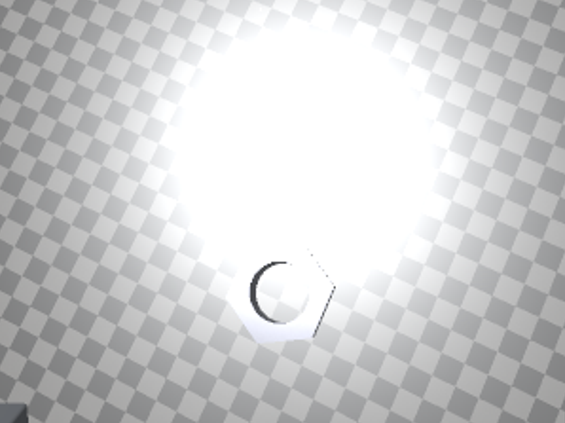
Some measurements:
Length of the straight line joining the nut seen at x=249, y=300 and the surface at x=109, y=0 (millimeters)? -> 135 mm.
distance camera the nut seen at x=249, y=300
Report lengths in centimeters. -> 26.4 cm.
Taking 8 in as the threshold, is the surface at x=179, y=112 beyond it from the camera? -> Yes.
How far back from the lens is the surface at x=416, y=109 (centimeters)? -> 28.2 cm.
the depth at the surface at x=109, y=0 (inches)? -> 11.8 in.
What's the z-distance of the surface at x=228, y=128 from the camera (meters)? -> 0.289 m.
